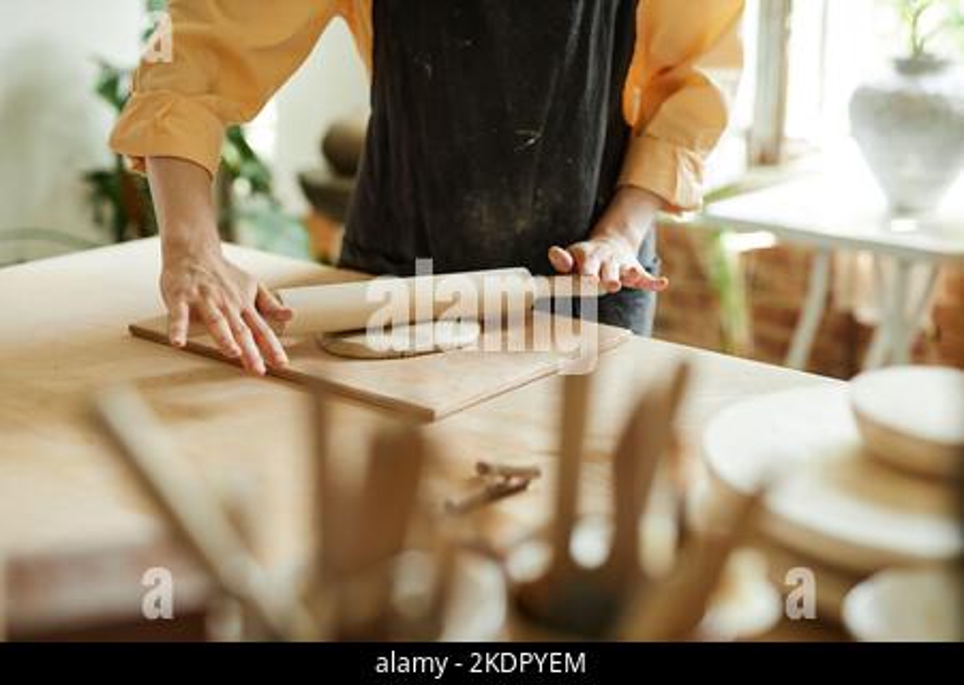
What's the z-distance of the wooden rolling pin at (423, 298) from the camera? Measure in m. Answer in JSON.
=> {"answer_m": 2.254}
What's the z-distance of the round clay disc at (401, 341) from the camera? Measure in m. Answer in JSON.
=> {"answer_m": 2.205}
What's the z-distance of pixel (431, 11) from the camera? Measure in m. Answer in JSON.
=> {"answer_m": 2.473}
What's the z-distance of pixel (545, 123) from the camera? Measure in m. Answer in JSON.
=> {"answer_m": 2.497}
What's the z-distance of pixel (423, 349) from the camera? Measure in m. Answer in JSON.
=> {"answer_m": 2.194}
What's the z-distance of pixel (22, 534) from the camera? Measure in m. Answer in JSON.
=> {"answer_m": 1.816}
